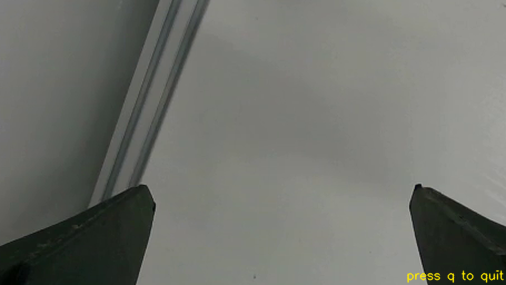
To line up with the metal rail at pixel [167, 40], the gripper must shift left.
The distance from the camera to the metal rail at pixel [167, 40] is 31 cm.
